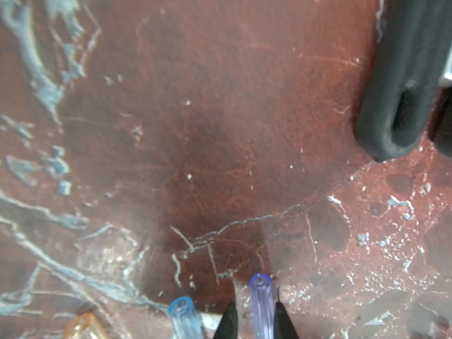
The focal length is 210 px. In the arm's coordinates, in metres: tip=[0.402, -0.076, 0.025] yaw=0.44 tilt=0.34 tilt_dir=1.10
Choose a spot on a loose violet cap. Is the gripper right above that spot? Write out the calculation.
Loose violet cap: at (261, 324)
Going straight down, the gripper lands at: (253, 307)
Gap right in the image ~ 0.004 m
Gap up in the image ~ -0.010 m
Image right, in the arm's axes = (cos(yaw), sin(yaw)) = (cos(0.44), sin(0.44)) = (0.905, 0.426)
Image up, in the arm's axes = (-sin(yaw), cos(yaw)) = (-0.426, 0.905)
Move = gap right * image right + gap up * image up = 0.004 * (0.905, 0.426) + (-0.010) * (-0.426, 0.905) = (0.008, -0.007) m
Goal = tip + move = (0.402, -0.076) + (0.008, -0.007) = (0.410, -0.083) m
Distance to move = sqrt(0.008**2 + (-0.007)**2) = 0.011 m
Lined up (within 0.02 m)? 0.011 < 0.02, so yes
